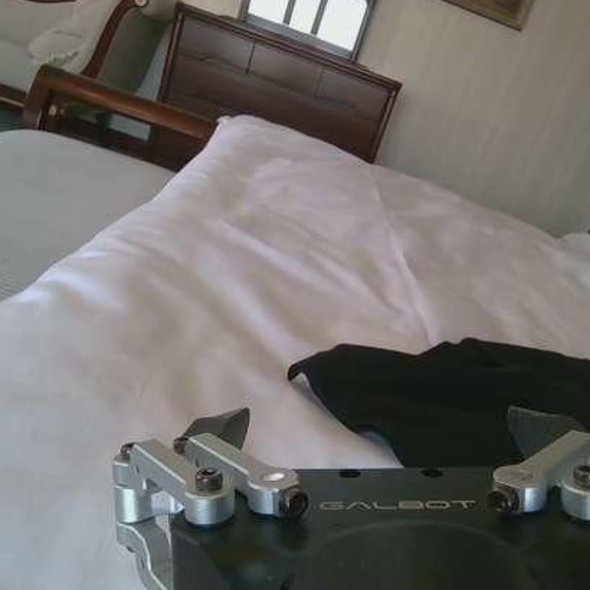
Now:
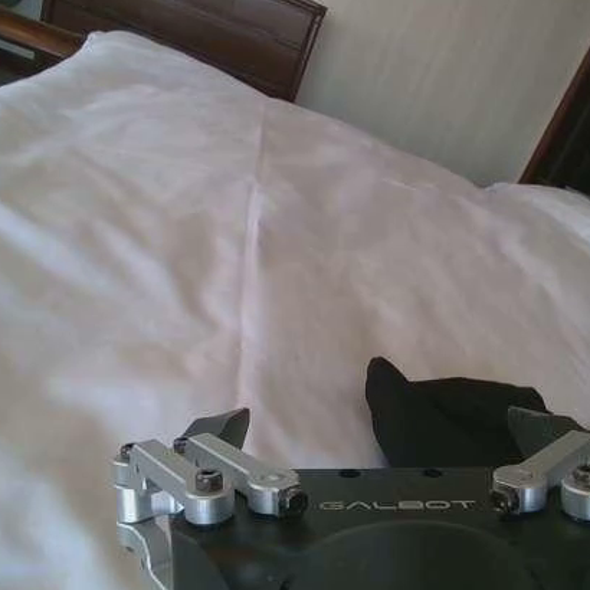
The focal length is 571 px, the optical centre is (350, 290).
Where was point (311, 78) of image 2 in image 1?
[388, 145]
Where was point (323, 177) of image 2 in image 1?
[432, 226]
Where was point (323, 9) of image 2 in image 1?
[398, 84]
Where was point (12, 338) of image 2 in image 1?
[297, 310]
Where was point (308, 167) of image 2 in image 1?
[419, 218]
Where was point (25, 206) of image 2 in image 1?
[263, 240]
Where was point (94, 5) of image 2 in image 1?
[200, 91]
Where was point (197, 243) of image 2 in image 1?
[369, 266]
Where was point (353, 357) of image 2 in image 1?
[490, 338]
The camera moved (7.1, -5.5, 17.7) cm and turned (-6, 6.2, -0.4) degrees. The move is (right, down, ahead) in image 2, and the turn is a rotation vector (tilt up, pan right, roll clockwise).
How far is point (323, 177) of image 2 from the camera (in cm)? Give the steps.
Match in image 1: (432, 226)
Lens distortion: small
Without the rotation = (432, 226) rotated by (6, -6.2, 0.4) degrees = (371, 166)
Shift in x = 371 - 323 = 48 px
Pixels from centre = 371 - 350 = 21 px
Depth = (focal length · move right - pixels from centre · move ahead) / shift = (571 · 7.1 - 21 · 17.7) / 48 = (4054.1 - 371.7) / 48 = 3682.4 / 48 = 76.7 cm
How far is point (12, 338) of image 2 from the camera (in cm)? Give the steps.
Match in image 1: (297, 310)
Lens distortion: small
Without the rotation = (297, 310) rotated by (6, -6.2, 0.4) degrees = (234, 249)
Shift in x = 234 - 12 = 222 px
Pixels from centre = 234 - 350 = -116 px
Depth = (focal length · move right - pixels from centre · move ahead) / shift = (571 · 7.1 - (-116) · 17.7) / 222 = (4054.1 - (-2053.2)) / 222 = 6107.3 / 222 = 27.5 cm
